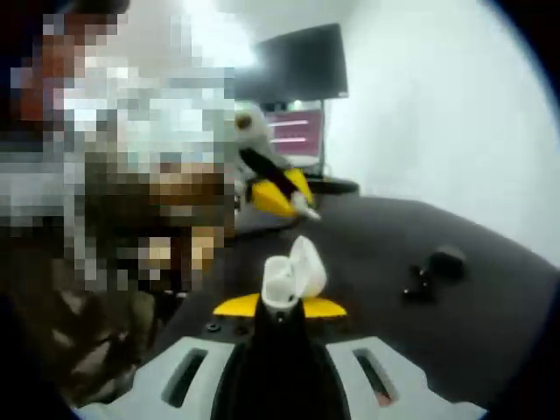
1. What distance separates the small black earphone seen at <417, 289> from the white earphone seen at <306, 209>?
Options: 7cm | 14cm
14cm
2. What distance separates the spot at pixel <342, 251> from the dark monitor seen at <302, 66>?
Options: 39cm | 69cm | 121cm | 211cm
69cm
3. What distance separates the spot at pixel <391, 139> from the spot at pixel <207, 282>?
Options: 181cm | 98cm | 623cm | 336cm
98cm
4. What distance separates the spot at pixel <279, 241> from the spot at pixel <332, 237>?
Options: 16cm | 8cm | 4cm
8cm
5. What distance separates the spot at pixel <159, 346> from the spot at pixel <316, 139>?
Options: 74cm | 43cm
74cm
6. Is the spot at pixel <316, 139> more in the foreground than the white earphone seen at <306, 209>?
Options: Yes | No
No
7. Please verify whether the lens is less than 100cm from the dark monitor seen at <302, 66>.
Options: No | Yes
Yes
